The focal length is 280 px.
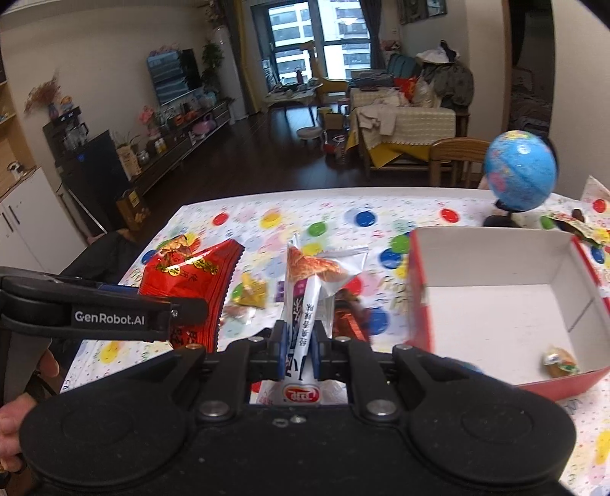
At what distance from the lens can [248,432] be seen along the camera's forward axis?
4.9 cm

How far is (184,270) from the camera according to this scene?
0.184m

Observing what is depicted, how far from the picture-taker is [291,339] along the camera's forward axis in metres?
0.128

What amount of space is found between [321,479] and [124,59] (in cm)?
366.2

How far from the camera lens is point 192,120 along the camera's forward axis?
3184 mm

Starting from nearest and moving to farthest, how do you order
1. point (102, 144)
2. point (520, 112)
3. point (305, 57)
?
1. point (102, 144)
2. point (520, 112)
3. point (305, 57)

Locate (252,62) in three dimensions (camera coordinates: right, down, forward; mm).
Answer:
(-793, -3354, 3951)

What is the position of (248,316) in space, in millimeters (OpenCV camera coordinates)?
(-77, 85, 421)

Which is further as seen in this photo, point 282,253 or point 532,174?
point 282,253

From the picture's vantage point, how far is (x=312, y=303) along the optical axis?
0.441ft

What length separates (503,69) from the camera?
4.225ft

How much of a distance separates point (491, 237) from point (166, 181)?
3.238 meters

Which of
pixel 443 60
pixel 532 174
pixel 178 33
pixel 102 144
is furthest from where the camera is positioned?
pixel 178 33

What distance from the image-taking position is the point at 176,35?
281.3 centimetres

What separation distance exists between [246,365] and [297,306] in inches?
2.41

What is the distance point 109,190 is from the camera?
1980 millimetres

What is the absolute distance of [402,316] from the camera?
378 mm

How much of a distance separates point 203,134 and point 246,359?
156.24 inches

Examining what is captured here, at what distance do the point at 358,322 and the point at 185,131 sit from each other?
362.3 centimetres

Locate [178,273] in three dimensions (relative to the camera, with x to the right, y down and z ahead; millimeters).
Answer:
(-83, 9, 182)

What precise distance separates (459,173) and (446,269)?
194.5cm

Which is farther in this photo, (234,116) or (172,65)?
(234,116)

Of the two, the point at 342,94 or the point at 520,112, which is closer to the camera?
the point at 520,112
